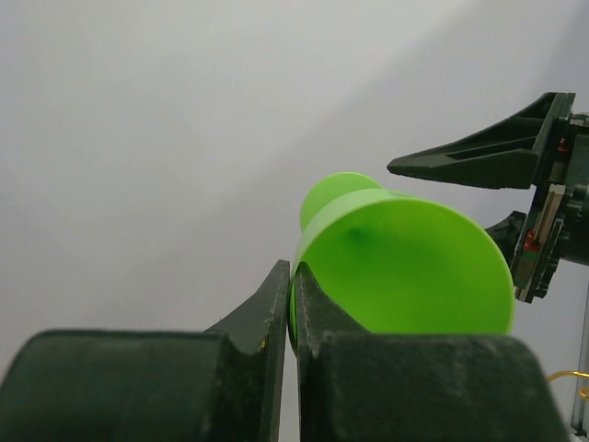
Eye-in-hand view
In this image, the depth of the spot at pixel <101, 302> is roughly 19 inches.
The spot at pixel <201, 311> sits 20 inches from the camera.
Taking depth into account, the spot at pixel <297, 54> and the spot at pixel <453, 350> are 20 inches apart.
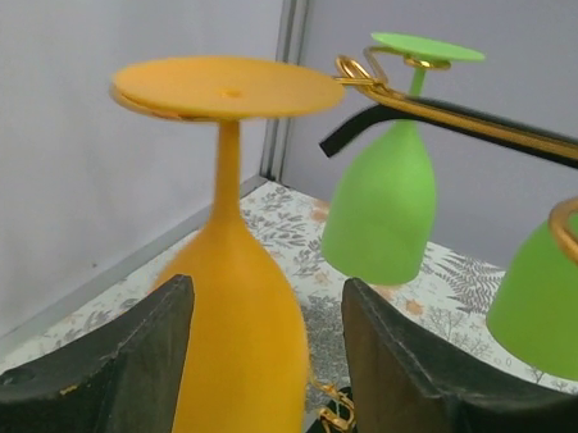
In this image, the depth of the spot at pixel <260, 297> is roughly 8 inches.
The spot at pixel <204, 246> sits 8 inches from the camera.
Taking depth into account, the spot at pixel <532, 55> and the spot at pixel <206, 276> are 22 inches apart.
